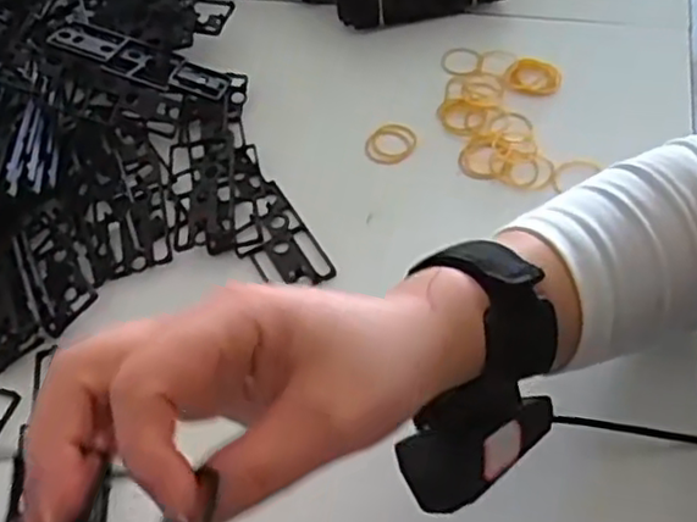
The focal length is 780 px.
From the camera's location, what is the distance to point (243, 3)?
2.056 feet

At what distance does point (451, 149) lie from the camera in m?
0.500

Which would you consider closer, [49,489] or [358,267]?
[49,489]

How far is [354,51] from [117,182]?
0.652 feet

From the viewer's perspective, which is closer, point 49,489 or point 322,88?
point 49,489

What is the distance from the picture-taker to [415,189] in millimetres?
479

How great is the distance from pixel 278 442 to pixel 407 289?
84 millimetres

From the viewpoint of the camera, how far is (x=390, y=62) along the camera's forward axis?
1.827 feet

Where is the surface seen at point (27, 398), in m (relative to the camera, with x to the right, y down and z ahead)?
(-0.170, 0.071, 0.428)

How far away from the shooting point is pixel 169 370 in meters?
0.216

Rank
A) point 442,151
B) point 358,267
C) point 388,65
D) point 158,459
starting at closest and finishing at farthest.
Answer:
1. point 158,459
2. point 358,267
3. point 442,151
4. point 388,65

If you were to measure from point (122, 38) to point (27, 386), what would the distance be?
25.3cm

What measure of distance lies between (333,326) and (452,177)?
26.2cm

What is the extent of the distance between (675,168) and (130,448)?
0.262m

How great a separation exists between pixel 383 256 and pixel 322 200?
59mm

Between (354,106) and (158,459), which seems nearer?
(158,459)

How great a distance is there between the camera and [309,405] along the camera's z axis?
0.228m

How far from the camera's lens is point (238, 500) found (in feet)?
0.736

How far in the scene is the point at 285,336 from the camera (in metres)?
0.232

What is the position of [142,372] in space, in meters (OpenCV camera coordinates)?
(-0.055, 0.029, 0.214)

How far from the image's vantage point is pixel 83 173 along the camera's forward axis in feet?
1.659

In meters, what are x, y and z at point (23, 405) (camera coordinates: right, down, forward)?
(-0.171, 0.075, 0.426)

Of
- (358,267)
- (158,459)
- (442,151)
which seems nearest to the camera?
(158,459)
